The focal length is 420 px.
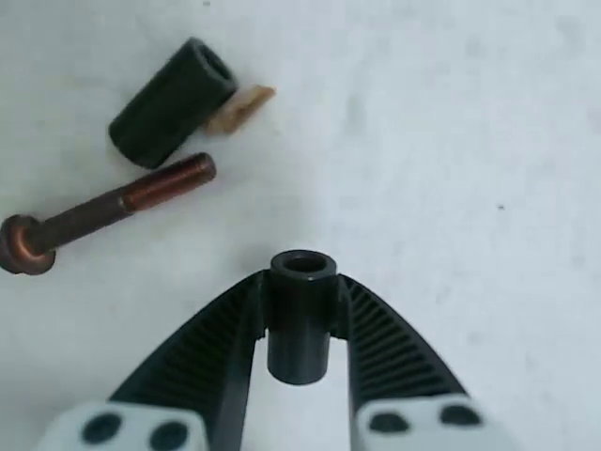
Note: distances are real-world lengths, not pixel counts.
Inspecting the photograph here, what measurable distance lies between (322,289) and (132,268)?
0.239 ft

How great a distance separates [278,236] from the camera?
0.141 m

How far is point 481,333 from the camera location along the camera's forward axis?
0.502ft

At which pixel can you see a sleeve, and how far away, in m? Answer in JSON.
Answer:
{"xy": [300, 319], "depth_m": 0.119}

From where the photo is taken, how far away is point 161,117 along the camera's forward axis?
11.2cm

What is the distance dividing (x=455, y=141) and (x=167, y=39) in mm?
86

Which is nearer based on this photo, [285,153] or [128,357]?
[285,153]

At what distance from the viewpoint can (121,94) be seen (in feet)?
0.406

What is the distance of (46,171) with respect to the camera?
0.135 m

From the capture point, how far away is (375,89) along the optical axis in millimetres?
119

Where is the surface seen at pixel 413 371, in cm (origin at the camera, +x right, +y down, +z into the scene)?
(2.2, 3.1, 8.9)

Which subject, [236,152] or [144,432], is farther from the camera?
[236,152]

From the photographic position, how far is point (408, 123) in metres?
0.123

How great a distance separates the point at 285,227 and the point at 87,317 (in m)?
0.085

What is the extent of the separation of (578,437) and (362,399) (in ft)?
0.477

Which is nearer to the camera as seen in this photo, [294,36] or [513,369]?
[294,36]

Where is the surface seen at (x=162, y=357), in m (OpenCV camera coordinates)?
(-0.032, 0.029, 0.094)

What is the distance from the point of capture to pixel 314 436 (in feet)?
0.592
